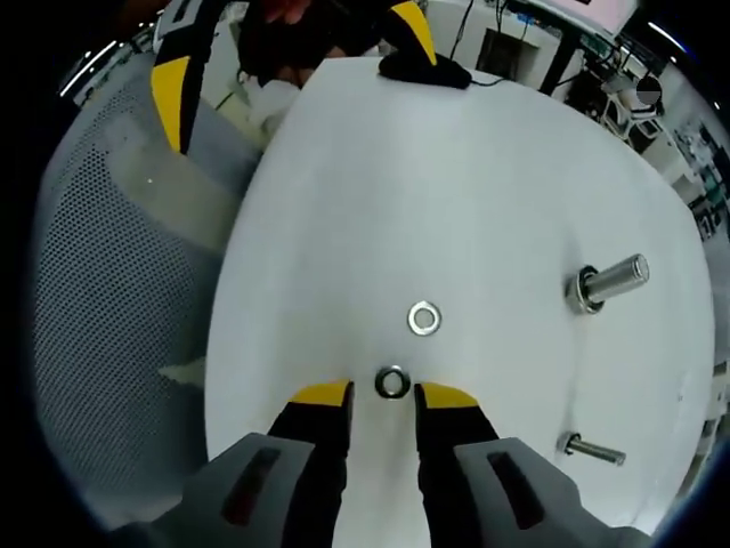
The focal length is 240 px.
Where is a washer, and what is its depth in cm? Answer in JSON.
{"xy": [394, 383], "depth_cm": 12.4}
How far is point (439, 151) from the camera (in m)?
0.173
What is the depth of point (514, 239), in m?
0.149
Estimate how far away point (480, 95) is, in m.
0.207
